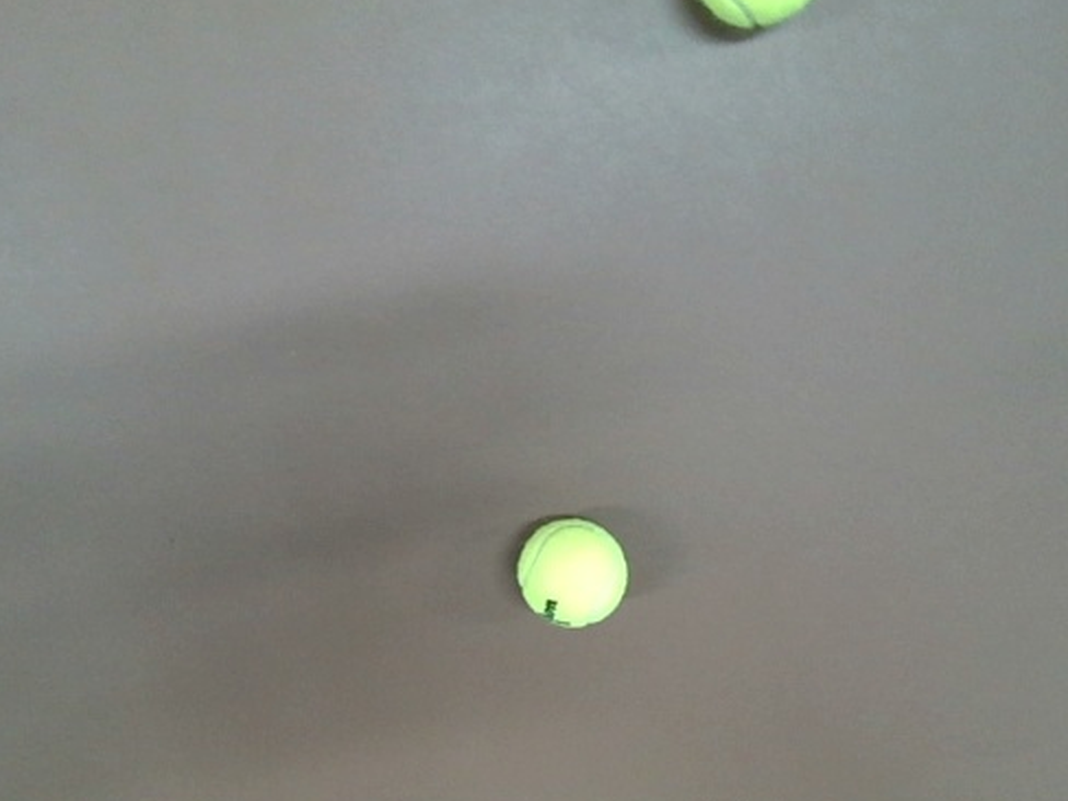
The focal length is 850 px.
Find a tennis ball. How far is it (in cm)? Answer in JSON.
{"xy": [574, 572], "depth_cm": 50.2}
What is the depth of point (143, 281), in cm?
49.5
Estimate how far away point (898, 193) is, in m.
0.479
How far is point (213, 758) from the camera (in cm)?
61.8
